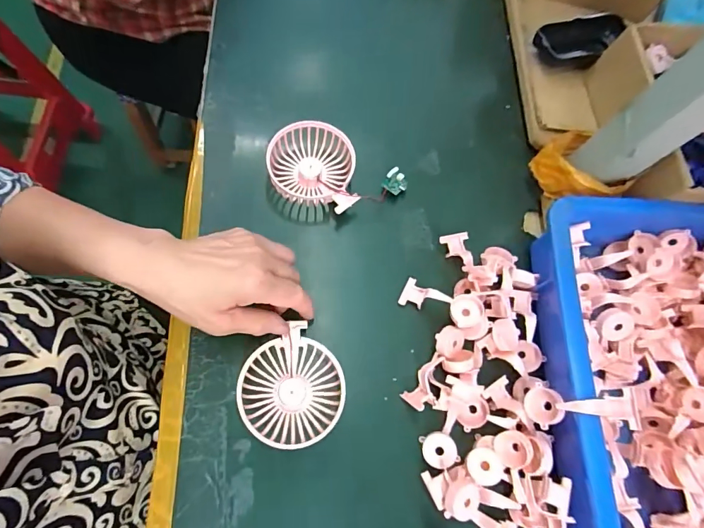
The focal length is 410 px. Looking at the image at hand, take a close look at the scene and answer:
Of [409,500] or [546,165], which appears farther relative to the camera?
[546,165]

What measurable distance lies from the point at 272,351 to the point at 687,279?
0.390m

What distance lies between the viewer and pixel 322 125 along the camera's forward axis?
0.434m

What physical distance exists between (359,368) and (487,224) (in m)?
0.203

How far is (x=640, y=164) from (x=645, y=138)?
1.48 inches

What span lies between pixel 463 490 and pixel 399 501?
0.175 feet

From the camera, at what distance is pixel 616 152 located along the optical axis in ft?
1.301

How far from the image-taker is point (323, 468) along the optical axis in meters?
0.357

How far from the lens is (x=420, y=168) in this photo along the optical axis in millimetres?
469

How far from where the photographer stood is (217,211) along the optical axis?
42.6cm

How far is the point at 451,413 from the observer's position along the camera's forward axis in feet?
1.231

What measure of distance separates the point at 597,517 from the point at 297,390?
24.7cm

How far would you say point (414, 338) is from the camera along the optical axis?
1.318 feet

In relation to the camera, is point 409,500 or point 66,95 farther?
point 66,95

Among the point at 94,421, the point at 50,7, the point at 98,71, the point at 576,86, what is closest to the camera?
the point at 94,421

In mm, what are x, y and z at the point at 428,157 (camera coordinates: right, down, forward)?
(84, -119, 475)

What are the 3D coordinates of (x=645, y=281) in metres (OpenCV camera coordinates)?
(0.264, 0.016, 0.401)

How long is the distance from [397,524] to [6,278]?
0.340 m

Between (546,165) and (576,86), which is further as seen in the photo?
(576,86)

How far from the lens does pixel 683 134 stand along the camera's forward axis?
14.29 inches

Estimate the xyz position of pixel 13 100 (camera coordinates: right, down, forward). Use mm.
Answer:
(-979, -473, 1118)

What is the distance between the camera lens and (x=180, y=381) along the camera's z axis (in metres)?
0.363

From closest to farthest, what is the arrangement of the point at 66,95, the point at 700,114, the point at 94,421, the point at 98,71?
1. the point at 94,421
2. the point at 700,114
3. the point at 98,71
4. the point at 66,95
